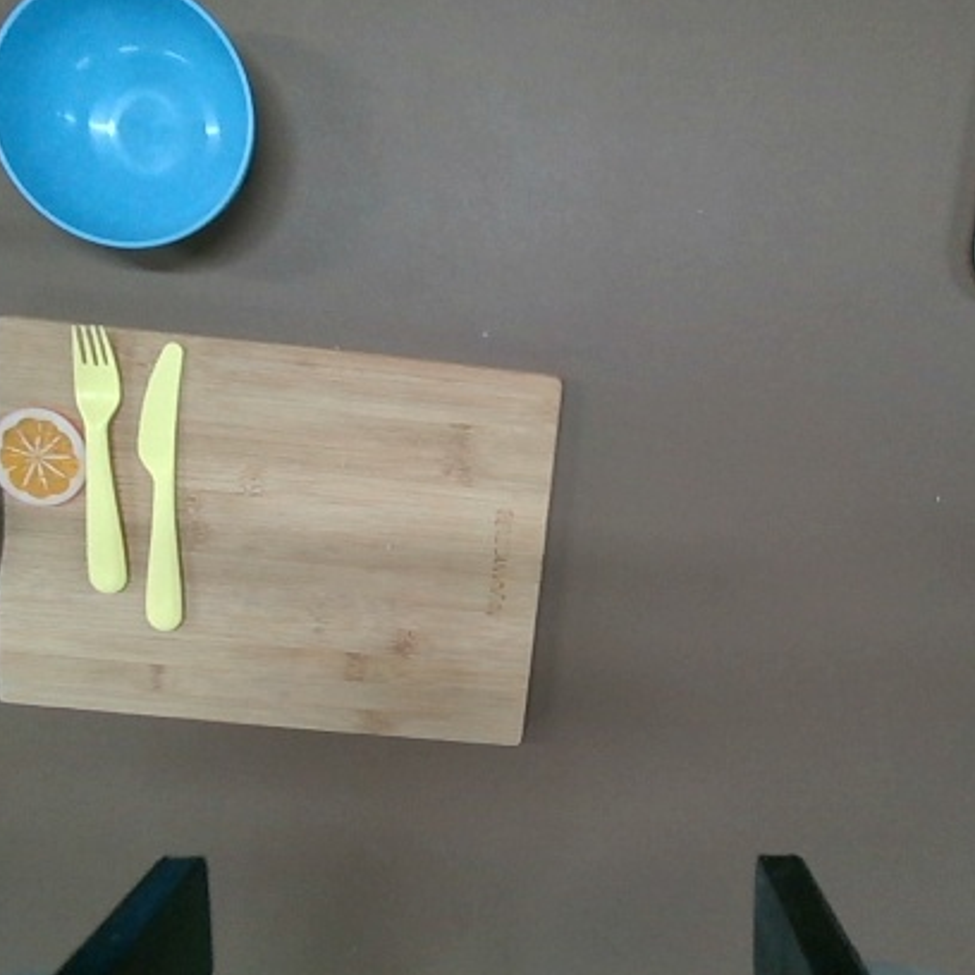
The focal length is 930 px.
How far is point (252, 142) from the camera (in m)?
0.485
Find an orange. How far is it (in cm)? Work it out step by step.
Location: (34, 445)
Opposite edges: (37, 409), (37, 503)
Size in the image = 503 - 409 = 94 px
True size ~ 5.5 cm
Distance from the camera = focal length * true size / size in the image = 930 * 5.5 / 94 = 54.4 cm
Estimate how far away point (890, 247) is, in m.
0.561
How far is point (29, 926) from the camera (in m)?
0.620
